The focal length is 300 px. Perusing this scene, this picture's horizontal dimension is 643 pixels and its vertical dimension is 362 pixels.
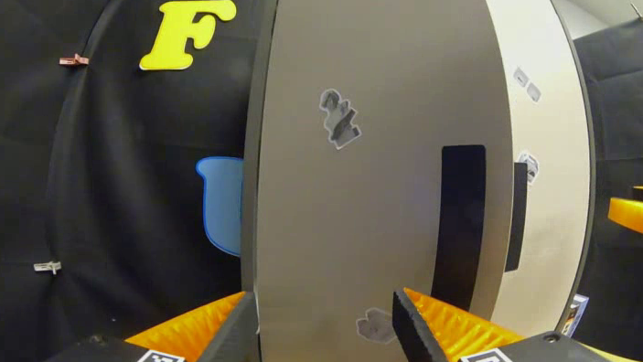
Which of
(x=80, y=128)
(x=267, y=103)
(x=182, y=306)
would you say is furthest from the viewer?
(x=182, y=306)

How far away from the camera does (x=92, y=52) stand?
0.67 m

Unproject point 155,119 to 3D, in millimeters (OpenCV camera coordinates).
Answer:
(-516, -205, 781)

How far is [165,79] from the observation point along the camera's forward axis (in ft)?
2.58

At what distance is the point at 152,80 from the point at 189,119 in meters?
0.20

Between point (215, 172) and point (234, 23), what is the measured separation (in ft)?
1.93

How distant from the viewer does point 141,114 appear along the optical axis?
30.12 inches

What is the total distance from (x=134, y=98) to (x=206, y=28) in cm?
36.3

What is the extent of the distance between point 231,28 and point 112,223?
0.82 metres

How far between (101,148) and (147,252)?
0.39 m

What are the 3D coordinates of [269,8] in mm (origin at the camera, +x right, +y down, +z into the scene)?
(-77, -281, 350)

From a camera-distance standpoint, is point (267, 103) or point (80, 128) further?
point (80, 128)

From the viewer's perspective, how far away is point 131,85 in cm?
74.8

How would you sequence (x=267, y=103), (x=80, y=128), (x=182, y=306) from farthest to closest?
(x=182, y=306), (x=80, y=128), (x=267, y=103)

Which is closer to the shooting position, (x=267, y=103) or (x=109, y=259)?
(x=267, y=103)

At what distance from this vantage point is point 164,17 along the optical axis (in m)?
0.78

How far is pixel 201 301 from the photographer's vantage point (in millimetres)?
818

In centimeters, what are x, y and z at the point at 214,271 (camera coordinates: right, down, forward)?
(-33.2, 32.8, 83.4)

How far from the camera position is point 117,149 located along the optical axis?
2.418 feet

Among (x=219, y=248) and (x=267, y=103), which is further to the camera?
(x=219, y=248)

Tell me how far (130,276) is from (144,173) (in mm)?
380

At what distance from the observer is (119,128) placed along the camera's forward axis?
0.74 metres

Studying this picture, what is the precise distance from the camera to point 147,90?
770 mm
